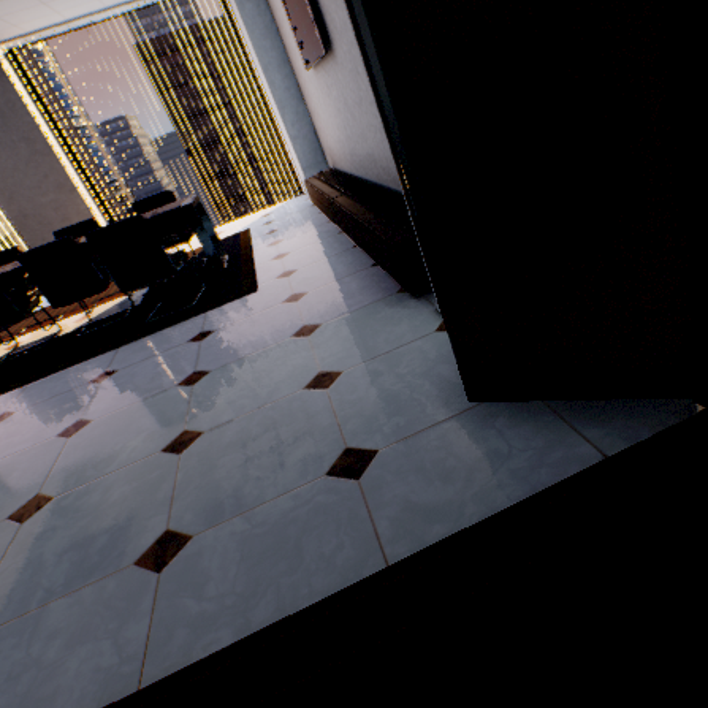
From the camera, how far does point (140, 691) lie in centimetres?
144

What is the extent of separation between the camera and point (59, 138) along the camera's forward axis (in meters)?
7.84

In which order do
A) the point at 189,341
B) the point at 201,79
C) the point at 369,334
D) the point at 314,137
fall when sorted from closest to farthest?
the point at 369,334 → the point at 189,341 → the point at 314,137 → the point at 201,79

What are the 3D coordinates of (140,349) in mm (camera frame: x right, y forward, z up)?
(-1662, 4227, 30)

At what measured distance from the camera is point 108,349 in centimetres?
450

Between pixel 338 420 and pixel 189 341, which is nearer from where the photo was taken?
pixel 338 420

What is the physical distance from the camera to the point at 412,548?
4.90 feet

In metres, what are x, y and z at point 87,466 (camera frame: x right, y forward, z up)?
(-1.34, 2.76, -0.58)

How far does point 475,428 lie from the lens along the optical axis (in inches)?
73.1

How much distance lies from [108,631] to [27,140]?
769 centimetres

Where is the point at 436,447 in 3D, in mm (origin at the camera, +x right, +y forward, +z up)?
(311, 1850, -349)

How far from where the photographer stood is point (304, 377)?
9.00 feet

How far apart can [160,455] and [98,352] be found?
2.32m

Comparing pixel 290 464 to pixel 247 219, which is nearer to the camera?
pixel 290 464

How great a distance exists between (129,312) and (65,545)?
11.7ft

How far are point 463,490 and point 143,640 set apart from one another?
3.53 feet

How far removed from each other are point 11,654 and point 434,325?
7.03 feet

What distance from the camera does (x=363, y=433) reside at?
82.8 inches

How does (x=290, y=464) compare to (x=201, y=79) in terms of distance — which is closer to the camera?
(x=290, y=464)

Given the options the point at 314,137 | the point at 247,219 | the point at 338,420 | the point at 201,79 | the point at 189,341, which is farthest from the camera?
the point at 201,79

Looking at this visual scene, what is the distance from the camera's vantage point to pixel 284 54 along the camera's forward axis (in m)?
7.09

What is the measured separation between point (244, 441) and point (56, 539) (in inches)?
33.3

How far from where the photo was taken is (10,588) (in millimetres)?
2093
